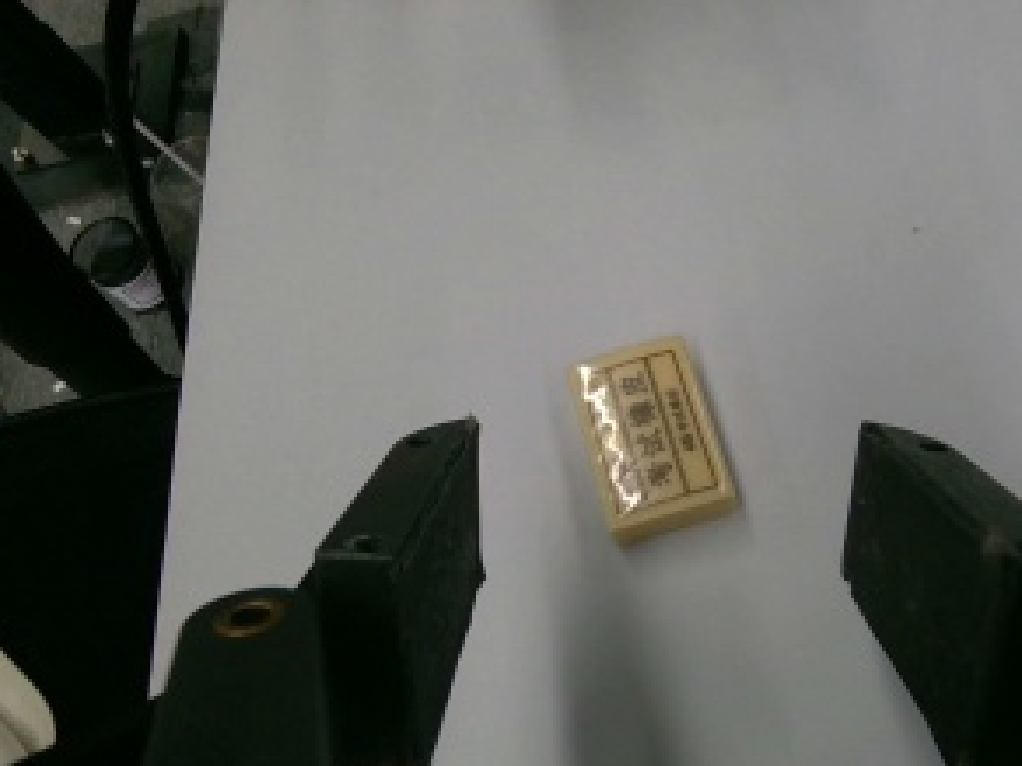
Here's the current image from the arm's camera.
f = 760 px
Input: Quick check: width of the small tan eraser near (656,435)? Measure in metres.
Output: Approx. 0.022 metres
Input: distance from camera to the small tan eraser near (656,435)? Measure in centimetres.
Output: Approx. 13.4 centimetres
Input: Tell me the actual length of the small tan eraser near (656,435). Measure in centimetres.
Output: Approx. 3.3 centimetres
